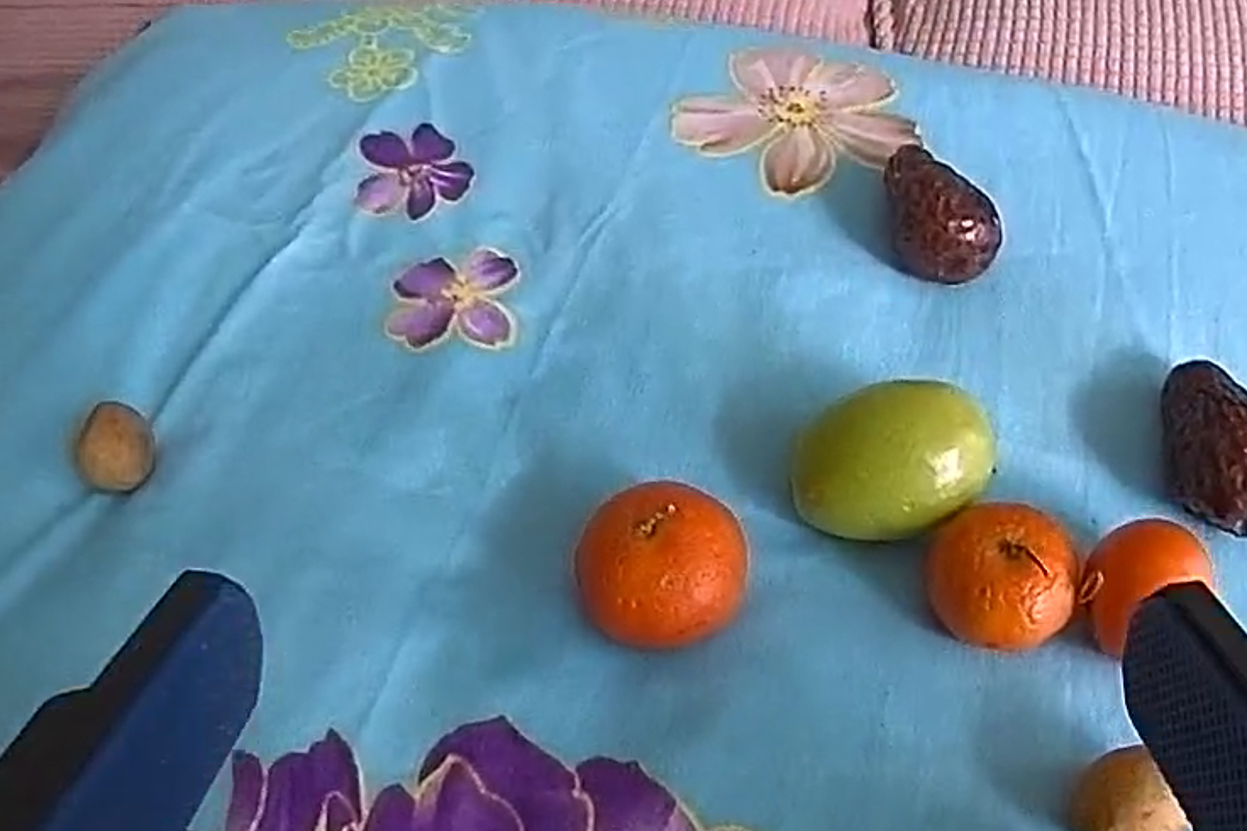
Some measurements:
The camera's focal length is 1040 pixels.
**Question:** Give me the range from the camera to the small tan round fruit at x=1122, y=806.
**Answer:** 0.181 m

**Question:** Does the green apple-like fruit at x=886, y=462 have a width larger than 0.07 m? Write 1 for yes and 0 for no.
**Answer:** 0

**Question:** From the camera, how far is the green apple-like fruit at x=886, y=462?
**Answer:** 0.238 m

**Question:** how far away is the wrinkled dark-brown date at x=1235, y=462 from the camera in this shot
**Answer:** 0.233 m

